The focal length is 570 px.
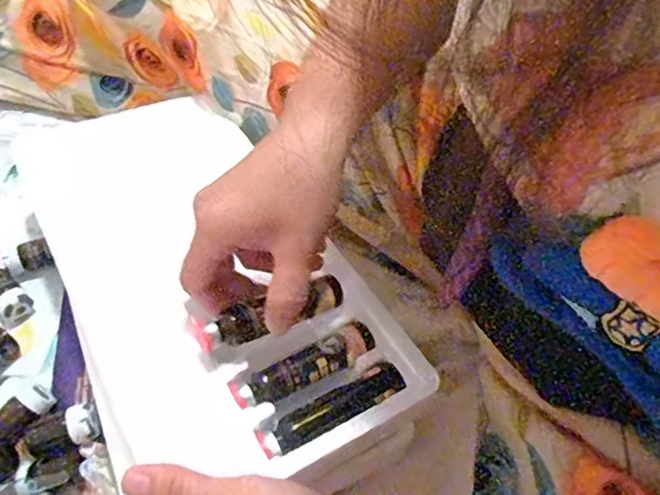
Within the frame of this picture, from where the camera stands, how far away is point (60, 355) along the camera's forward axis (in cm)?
37.1

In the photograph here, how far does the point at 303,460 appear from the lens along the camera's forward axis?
27.5 cm

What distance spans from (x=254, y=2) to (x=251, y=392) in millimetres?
291

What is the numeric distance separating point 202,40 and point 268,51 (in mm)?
56

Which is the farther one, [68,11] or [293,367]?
[68,11]

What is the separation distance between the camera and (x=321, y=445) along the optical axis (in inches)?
11.06

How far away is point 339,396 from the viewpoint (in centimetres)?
30.7

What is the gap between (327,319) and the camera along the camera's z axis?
1.095 feet

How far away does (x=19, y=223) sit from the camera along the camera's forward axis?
0.44m

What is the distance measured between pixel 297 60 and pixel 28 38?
25.8 cm

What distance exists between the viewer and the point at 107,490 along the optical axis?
0.33 meters

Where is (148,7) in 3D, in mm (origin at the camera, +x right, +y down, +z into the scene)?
(-143, -189, 443)

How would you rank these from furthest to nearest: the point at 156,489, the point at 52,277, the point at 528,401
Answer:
the point at 52,277 > the point at 528,401 > the point at 156,489

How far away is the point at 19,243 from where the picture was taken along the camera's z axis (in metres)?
0.42

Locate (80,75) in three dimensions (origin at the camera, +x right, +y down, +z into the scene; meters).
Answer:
(-0.220, -0.152, 0.496)

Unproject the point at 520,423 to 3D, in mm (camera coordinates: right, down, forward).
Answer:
(101, 94, 304)

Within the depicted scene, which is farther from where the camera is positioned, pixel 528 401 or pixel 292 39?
pixel 292 39

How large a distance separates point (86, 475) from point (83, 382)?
0.06 m

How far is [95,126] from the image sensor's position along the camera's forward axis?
0.44m

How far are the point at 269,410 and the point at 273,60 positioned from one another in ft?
0.84

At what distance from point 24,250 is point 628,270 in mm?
395

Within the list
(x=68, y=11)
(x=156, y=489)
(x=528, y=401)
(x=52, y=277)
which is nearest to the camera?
(x=156, y=489)

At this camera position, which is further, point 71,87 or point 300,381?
point 71,87
